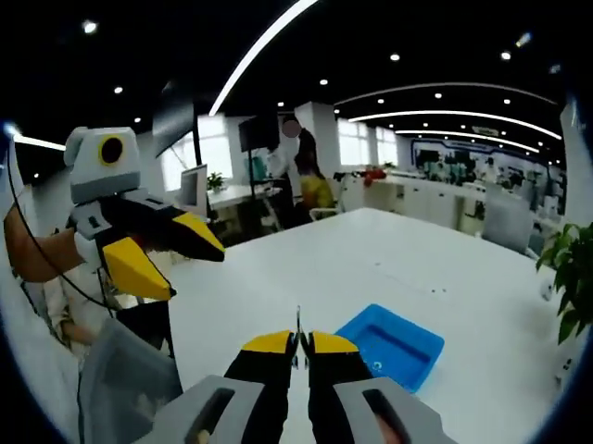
Judging by eye, the surface at x=183, y=141 is 3.4 m from the camera.
Of the surface at x=441, y=179 and the surface at x=383, y=184, the one farther from the camera is the surface at x=441, y=179.
The surface at x=411, y=189 has a depth from the camera of 2.3 m.
The z-distance from the camera to the surface at x=319, y=244 is 0.8 m.
The estimated depth of the surface at x=176, y=159 from the camera is 3.4 m.
The distance separating the surface at x=183, y=141 and the surface at x=138, y=263 is roughly 4.6 m.
Measured in 3D, the distance from the surface at x=383, y=184 to the surface at x=441, y=179 is 2.5 m.
Taking depth into account, the surface at x=411, y=189 and the surface at x=319, y=244 are 2.3 m apart.
